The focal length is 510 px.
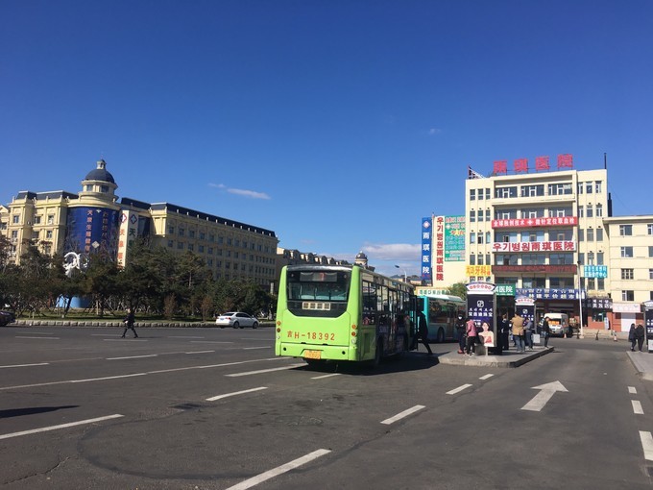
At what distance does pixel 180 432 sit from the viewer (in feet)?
22.6

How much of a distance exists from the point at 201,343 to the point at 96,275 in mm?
29411

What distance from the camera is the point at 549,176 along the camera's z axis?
2712 inches

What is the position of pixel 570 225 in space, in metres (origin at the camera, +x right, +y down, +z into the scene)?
(31.93, -2.57, 66.31)

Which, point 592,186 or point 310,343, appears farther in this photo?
point 592,186

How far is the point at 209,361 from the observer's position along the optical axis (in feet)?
53.6

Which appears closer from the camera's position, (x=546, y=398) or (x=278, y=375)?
(x=546, y=398)

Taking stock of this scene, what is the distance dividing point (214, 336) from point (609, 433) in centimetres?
2687

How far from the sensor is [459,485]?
205 inches

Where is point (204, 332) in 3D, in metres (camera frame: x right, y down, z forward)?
(-8.90, 6.39, 36.91)

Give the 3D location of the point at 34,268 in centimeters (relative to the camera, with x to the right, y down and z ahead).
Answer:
(-3823, 308, 6638)

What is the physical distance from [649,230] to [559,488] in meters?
68.7

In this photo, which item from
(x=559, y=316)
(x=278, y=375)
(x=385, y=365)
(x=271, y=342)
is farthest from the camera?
(x=559, y=316)

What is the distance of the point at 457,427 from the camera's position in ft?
26.0

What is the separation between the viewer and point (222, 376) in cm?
1283

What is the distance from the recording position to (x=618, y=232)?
63875 millimetres

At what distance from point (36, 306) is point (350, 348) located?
149 ft

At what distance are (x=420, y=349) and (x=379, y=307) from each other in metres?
10.8

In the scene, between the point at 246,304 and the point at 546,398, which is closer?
the point at 546,398

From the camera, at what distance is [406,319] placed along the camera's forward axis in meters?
19.4

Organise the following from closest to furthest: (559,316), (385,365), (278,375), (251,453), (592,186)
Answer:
(251,453) → (278,375) → (385,365) → (559,316) → (592,186)

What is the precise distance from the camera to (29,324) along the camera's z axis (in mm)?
40219

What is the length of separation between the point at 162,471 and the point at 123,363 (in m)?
10.5
